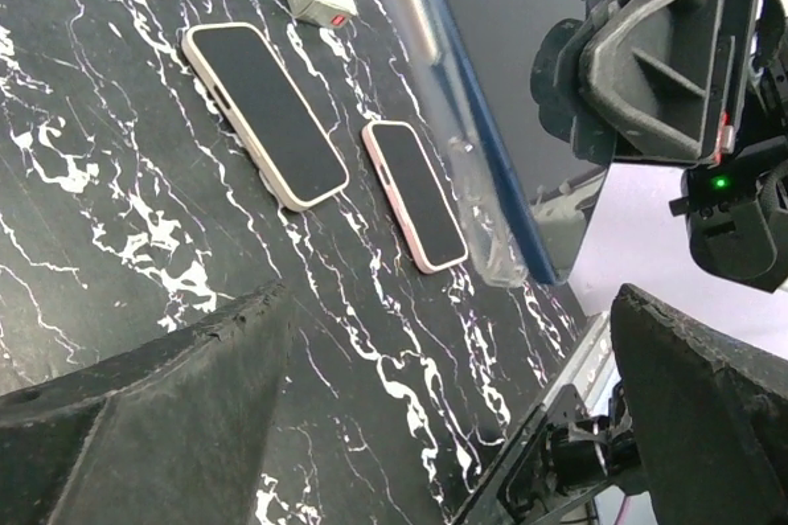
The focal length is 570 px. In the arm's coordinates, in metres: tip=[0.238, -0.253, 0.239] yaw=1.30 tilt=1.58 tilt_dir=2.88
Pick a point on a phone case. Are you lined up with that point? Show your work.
Phone case: pixel (282, 191)
Where the gripper would land, going straight down: (76, 465)
Offset right in the picture ≈ 0.054 m
Offset up in the picture ≈ 0.204 m
Picture right, in the arm's axes = (cos(yaw), sin(yaw)) = (cos(1.30), sin(1.30)) = (0.267, 0.964)
Picture up, in the arm's axes = (-sin(yaw), cos(yaw)) = (-0.964, 0.267)
Move = offset right × picture right + offset up × picture up = 0.054 × (0.267, 0.964) + 0.204 × (-0.964, 0.267) = (-0.182, 0.107) m
New position = tip + move = (0.238, -0.253) + (-0.182, 0.107) = (0.056, -0.146) m
Length of the move = √((-0.182)² + 0.107²) = 0.211 m
Lined up (within 0.02 m)? 0.211 ≥ 0.02, so no
